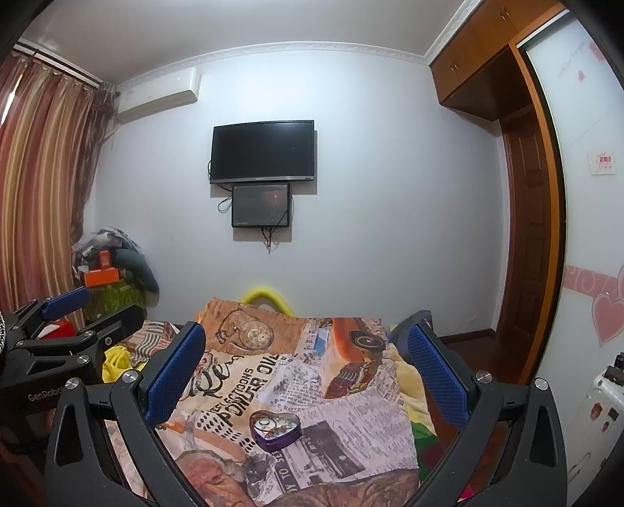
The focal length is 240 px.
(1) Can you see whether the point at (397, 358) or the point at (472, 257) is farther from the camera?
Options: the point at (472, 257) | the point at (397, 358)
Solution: the point at (472, 257)
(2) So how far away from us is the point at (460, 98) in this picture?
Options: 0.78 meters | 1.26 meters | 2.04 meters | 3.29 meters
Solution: 1.26 meters
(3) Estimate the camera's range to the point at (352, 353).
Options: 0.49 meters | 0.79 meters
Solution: 0.79 meters
